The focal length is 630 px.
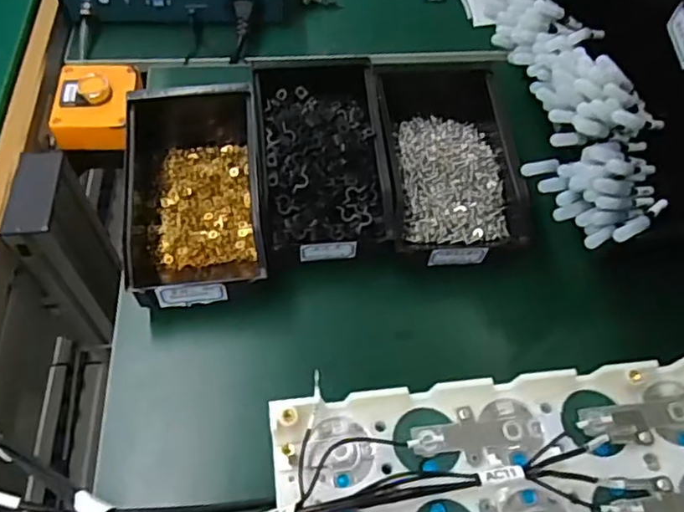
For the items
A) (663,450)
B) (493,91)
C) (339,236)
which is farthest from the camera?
(493,91)

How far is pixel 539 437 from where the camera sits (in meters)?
0.32

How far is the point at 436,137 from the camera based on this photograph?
54.4cm

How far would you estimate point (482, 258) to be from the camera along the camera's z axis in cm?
49.9

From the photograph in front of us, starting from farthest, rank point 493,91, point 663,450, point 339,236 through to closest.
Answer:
1. point 493,91
2. point 339,236
3. point 663,450

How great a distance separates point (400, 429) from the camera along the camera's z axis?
0.31m

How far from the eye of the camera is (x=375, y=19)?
699 mm

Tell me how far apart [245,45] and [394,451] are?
18.72 inches

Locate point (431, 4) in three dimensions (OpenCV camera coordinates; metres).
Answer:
(0.102, -0.287, 0.708)

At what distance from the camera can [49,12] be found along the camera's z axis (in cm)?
62.1

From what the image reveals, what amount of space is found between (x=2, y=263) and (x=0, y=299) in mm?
29

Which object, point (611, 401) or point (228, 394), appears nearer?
point (611, 401)

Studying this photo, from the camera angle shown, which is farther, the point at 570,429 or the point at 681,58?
the point at 681,58

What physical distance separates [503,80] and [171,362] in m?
0.36

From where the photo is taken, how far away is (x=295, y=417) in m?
0.30

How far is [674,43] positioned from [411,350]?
13.20 inches

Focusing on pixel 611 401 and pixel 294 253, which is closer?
pixel 611 401

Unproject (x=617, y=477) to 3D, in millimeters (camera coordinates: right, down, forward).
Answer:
(129, 103, 306)

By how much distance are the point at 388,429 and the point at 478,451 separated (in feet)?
0.14

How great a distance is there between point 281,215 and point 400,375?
156 millimetres

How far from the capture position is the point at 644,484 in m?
0.31

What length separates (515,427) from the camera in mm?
316

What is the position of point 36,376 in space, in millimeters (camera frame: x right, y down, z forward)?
(-391, 154, 802)
